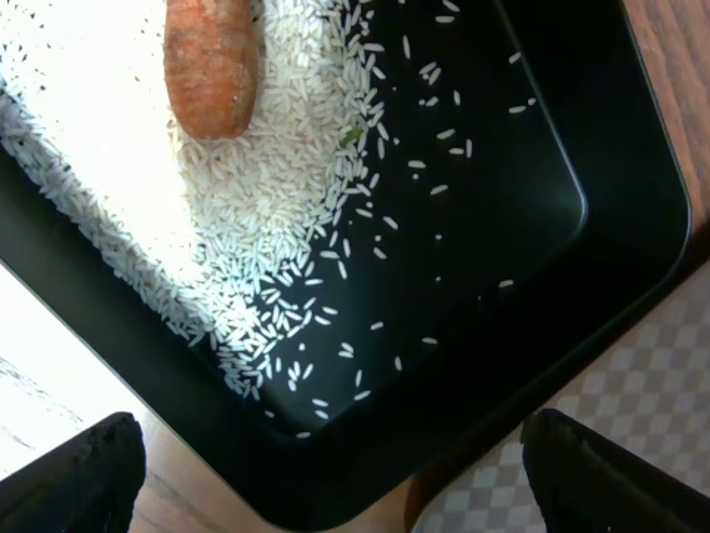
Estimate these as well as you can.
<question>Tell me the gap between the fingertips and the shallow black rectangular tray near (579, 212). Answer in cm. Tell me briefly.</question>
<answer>16.6 cm away.</answer>
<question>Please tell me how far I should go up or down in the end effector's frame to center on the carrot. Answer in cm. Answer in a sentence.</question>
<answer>That's 6.9 cm up, gripper frame.</answer>
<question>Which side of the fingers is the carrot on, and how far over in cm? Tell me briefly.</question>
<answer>Maybe 3.2 cm left.</answer>
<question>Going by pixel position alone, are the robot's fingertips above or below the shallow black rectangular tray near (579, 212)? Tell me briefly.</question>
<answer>The robot's fingertips appear below the shallow black rectangular tray near (579, 212) in the shot.</answer>
